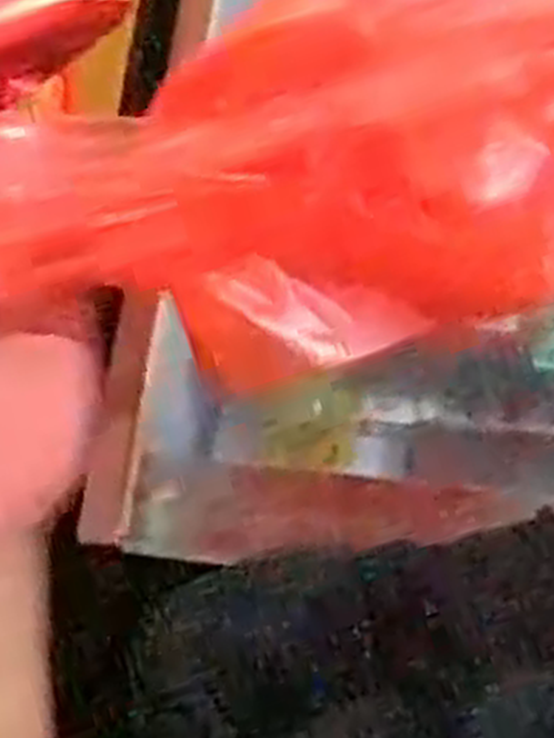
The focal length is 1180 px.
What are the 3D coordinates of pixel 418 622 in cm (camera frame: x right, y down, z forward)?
(5.1, 9.1, 43.3)

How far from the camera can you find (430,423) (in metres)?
0.699

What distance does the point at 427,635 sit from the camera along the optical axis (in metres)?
0.430

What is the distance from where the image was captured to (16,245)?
297mm

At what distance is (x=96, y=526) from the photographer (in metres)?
0.544

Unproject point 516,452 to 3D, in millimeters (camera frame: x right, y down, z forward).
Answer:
(138, 47, 683)

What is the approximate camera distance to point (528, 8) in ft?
1.001

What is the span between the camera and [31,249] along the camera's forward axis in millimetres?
299

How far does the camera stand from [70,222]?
29.9 centimetres

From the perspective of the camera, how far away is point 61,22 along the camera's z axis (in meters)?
0.482

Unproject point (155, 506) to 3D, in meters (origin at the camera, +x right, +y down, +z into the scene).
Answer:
(-0.056, 0.063, 0.555)

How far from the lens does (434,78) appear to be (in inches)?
11.42
